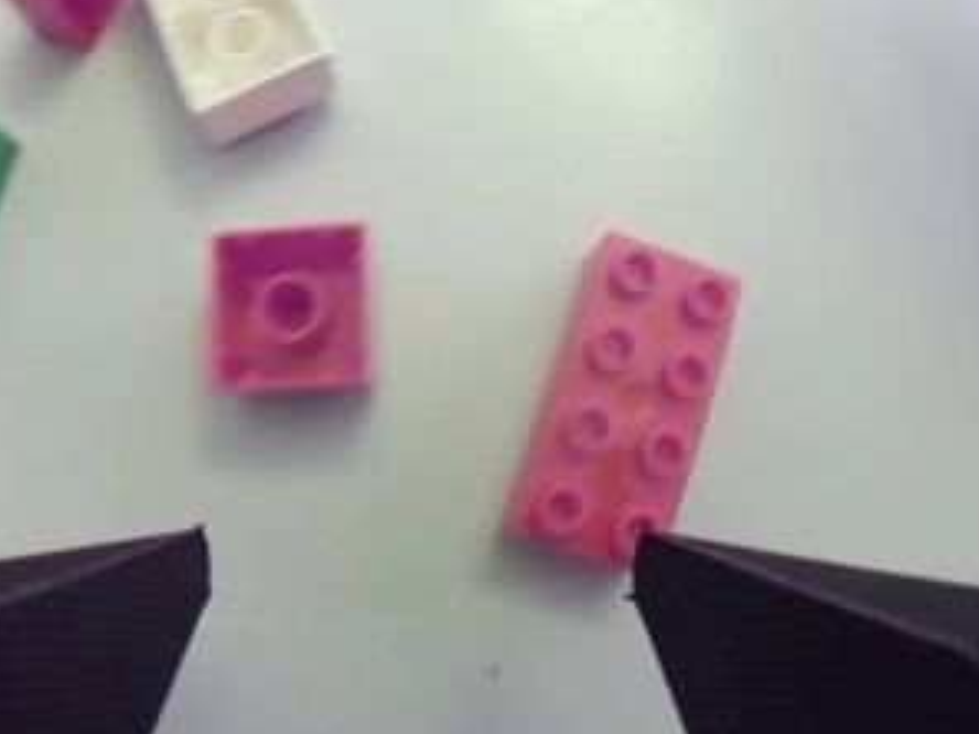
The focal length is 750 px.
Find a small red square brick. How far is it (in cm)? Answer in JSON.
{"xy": [286, 312], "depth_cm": 14.4}
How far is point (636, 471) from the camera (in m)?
0.138
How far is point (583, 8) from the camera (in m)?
0.173
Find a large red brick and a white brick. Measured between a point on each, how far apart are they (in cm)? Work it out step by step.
Large red brick: pixel (620, 395), depth ≈ 14.1 cm
White brick: pixel (229, 8), depth ≈ 15.2 cm
Gap across the image ≈ 11.7 cm
Depth gap = 15.2 − 14.1 = 1.1 cm
Straight-line distance = √(gap across the image² + depth gap²) = √(11.7² + 1.1²) = 11.8 cm
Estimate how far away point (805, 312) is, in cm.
16.2
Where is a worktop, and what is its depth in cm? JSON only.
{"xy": [897, 147], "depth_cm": 16.7}
